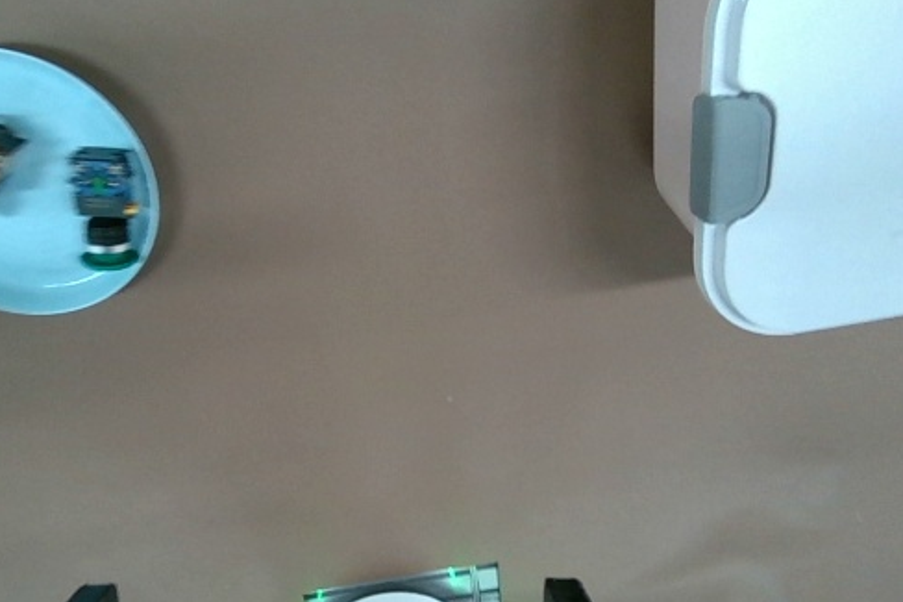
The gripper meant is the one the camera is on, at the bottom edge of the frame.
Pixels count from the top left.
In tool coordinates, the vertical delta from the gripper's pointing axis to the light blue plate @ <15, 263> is three inches up.
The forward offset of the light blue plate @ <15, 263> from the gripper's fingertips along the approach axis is fourteen inches.
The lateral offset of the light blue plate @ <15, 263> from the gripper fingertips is ten inches left.
